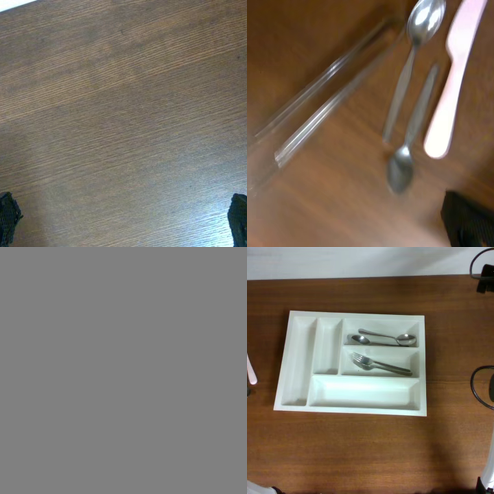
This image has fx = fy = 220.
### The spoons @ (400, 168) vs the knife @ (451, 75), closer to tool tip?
spoons

